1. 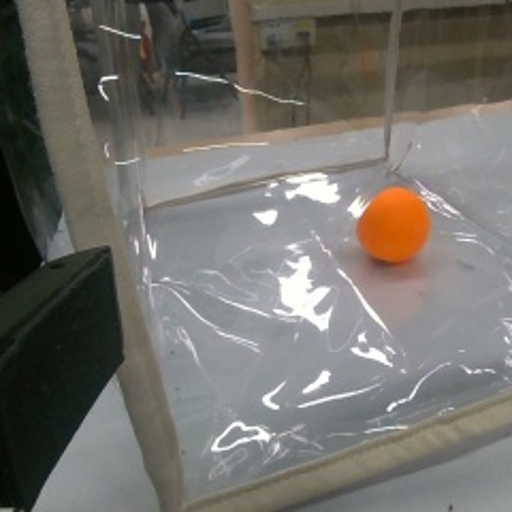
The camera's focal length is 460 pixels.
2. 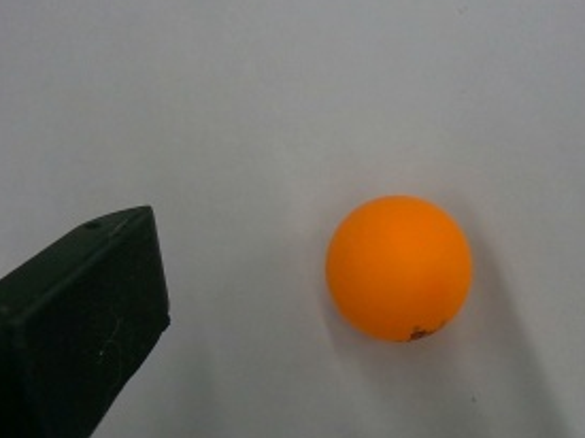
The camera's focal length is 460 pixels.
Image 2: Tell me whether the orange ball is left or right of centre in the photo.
right

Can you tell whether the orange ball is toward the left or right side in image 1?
right

